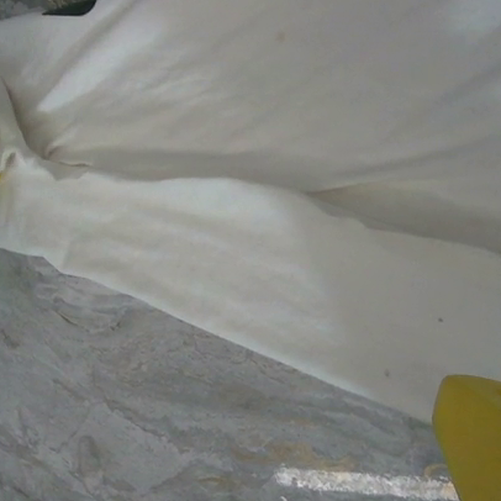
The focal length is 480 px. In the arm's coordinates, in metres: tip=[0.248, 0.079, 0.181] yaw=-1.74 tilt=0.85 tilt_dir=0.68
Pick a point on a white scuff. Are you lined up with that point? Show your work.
White scuff: at (409, 488)
Going straight down, the gripper lands at: (436, 315)
Gap right in the image ≈ -0.016 m
Gap up in the image ≈ -0.082 m
Image right, in the arm's axes = (cos(yaw), sin(yaw)) = (cos(-1.74), sin(-1.74)) = (-0.168, -0.986)
Image up, in the arm's axes = (-sin(yaw), cos(yaw)) = (0.986, -0.168)
Move = gap right × image right + gap up × image up = -0.016 × (-0.168, -0.986) + (-0.082) × (0.986, -0.168) = (-0.078, 0.030) m
Target = tip + move = (0.248, 0.079) + (-0.078, 0.030) = (0.170, 0.109) m
Length of the move = √((-0.078)² + 0.030²) = 0.084 m
Lined up (within 0.02 m)? 0.084 ≥ 0.02, so no
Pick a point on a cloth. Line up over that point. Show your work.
Cloth: at (316, 151)
Going straight down, the gripper lands at: (436, 315)
Gap right in the image ≈ -0.053 m
Gap up in the image ≈ 0.085 m
Image right, in the arm's axes = (cos(yaw), sin(yaw)) = (cos(-1.74), sin(-1.74)) = (-0.168, -0.986)
Image up, in the arm's axes = (-sin(yaw), cos(yaw)) = (0.986, -0.168)
Move = gap right × image right + gap up × image up = -0.053 × (-0.168, -0.986) + 0.085 × (0.986, -0.168) = (0.093, 0.038) m
Target = tip + move = (0.248, 0.079) + (0.093, 0.038) = (0.341, 0.117) m
Length of the move = √(0.093² + 0.038²) = 0.100 m
Lined up already (within 0.02 m)? 0.100 ≥ 0.02, so no
